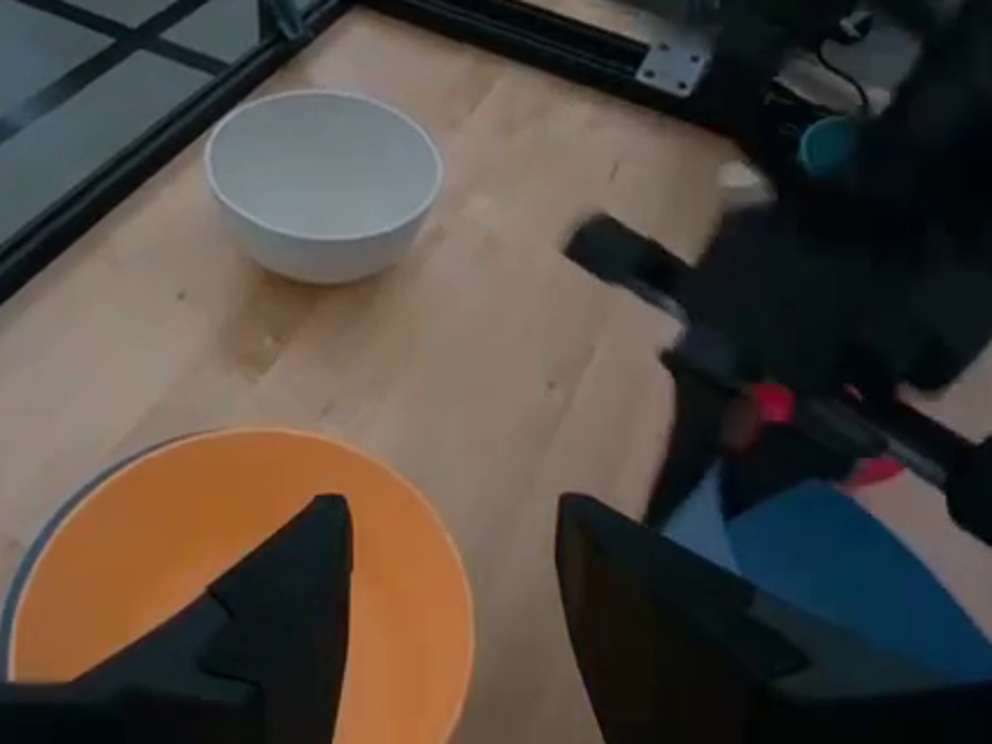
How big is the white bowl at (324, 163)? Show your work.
True span ≈ 14.3 cm
Edges: (212, 187), (437, 187)
Apparent span = 437 - 212 = 225 px
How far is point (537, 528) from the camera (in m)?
0.42
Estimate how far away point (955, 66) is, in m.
0.20
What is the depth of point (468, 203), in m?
0.58
